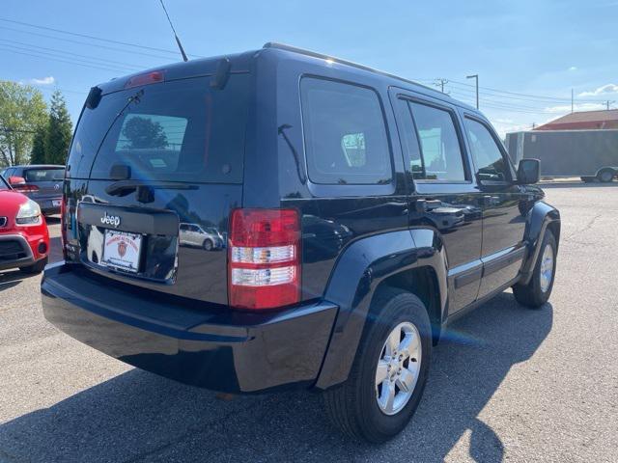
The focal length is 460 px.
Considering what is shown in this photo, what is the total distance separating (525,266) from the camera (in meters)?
4.27

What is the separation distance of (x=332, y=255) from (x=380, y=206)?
468 mm

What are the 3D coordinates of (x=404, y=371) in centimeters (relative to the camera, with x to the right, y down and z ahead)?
(53, 78, 254)

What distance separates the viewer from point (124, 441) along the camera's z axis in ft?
7.97

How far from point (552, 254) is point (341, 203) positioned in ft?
12.2

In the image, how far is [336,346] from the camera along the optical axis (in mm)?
2037

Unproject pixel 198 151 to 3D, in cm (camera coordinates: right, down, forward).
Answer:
(-50, -36, 206)

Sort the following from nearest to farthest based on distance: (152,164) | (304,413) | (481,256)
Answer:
(152,164), (304,413), (481,256)

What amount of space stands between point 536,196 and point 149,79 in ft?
12.3

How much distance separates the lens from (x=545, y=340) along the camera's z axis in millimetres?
3863

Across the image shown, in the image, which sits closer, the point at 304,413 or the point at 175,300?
the point at 175,300

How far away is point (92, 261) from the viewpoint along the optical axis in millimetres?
2557

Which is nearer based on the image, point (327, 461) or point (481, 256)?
point (327, 461)

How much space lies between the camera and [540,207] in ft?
14.8

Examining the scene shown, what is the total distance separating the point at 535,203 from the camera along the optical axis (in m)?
4.48

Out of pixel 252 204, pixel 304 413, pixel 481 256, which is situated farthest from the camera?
pixel 481 256

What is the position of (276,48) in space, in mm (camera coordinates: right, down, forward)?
(-145, -822, 2057)

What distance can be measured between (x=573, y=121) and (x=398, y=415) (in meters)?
57.1

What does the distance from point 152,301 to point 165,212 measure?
1.43 ft

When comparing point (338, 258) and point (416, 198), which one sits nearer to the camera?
point (338, 258)

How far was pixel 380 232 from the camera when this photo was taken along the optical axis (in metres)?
2.32

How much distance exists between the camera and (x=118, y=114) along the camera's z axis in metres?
2.55

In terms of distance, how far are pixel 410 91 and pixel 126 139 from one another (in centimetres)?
172
